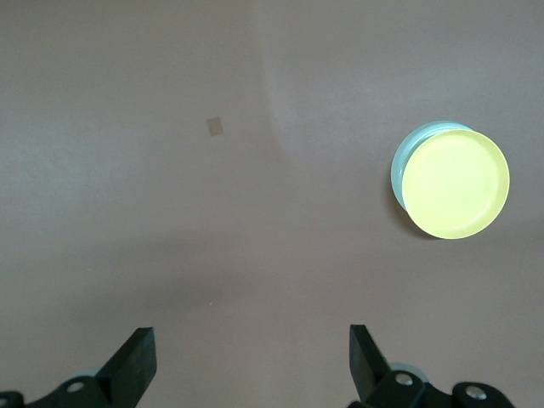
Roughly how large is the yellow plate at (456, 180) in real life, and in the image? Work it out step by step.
True size ≈ 18.4 cm
Edges: (455, 130), (455, 238)
Apparent size = 238 - 130 = 108 px
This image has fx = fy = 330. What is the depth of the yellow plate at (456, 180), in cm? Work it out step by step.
Depth = focal length × true size / apparent size = 330 × 18.4 / 108 = 56.2 cm
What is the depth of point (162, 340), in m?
0.609
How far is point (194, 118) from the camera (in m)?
0.563
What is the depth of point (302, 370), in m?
0.621
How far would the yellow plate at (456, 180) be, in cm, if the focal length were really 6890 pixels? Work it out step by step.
Depth = focal length × true size / apparent size = 6890 × 18.4 / 108 = 1173.9 cm
